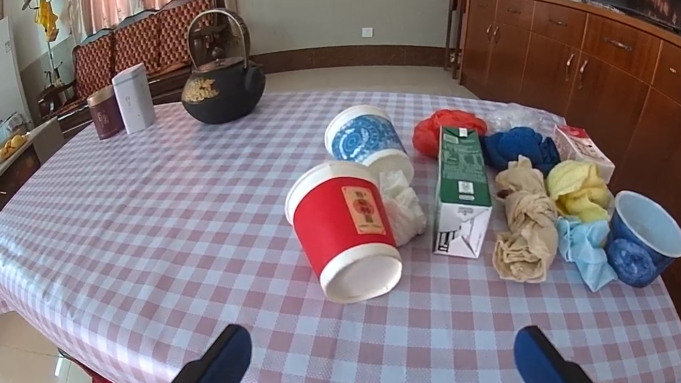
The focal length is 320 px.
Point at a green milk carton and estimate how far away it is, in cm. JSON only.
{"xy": [462, 196], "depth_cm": 21.3}
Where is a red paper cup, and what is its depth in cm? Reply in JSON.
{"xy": [335, 213], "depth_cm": 19.7}
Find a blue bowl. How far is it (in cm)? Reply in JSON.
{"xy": [637, 259], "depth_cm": 19.9}
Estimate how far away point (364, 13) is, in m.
2.09
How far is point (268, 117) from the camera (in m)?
0.46
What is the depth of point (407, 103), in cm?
49.6
